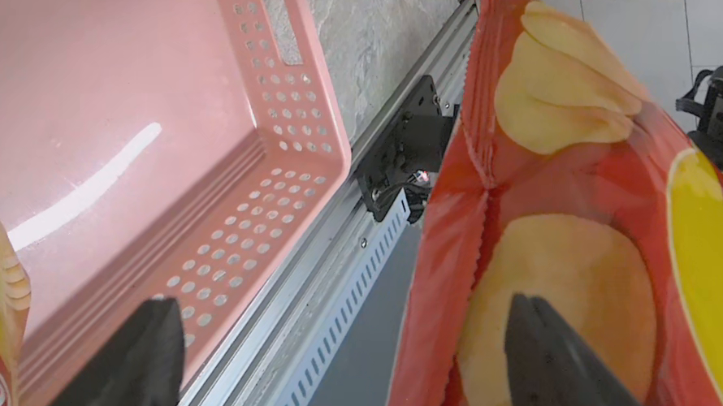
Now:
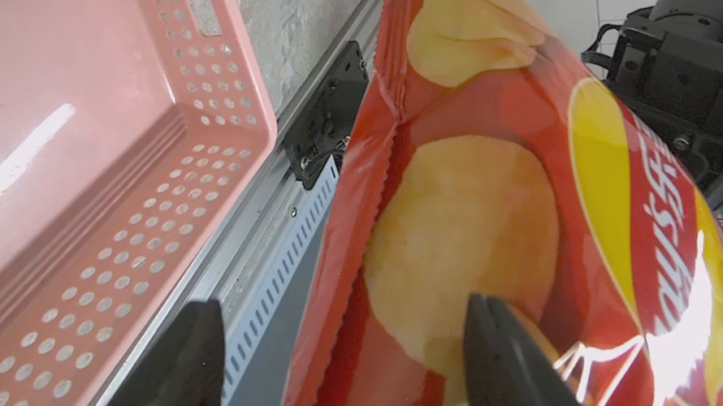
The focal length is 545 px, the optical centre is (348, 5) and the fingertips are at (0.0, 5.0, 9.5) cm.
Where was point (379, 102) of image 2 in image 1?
[465, 160]
